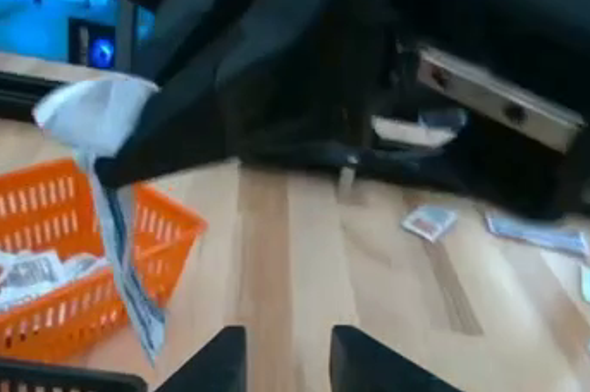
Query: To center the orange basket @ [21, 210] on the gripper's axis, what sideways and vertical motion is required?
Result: Left 14.8 centimeters / down 3.6 centimeters.
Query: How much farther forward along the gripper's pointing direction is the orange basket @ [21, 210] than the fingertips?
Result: 24.0 centimeters.
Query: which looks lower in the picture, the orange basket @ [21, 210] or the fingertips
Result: The fingertips.
